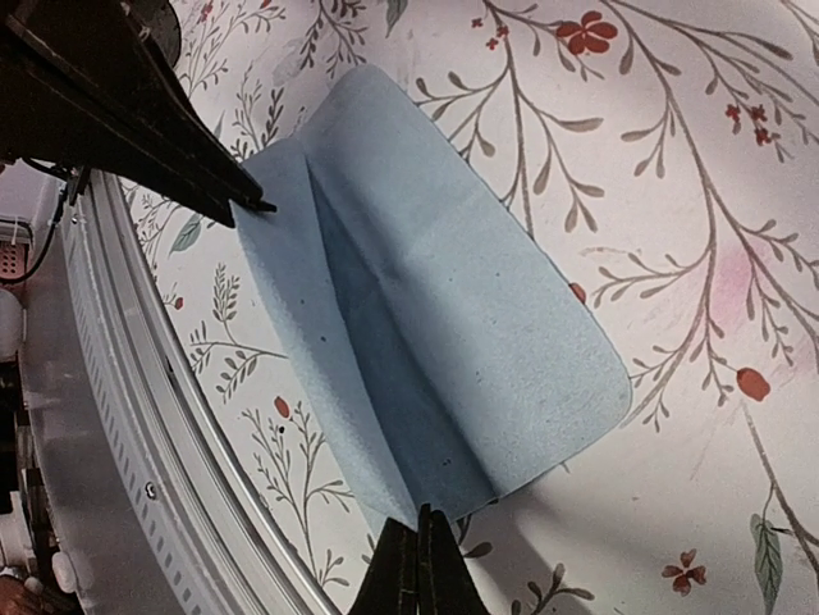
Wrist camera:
> How wide do my fingers need to spread to hold the blue cloth located at [456, 370]? Roughly is fine. Write numbers in words.
Six centimetres.
> How far away from the viewer does the blue cloth located at [456, 370] sit? Roughly is fine. Write numbers in words.
Eleven centimetres.
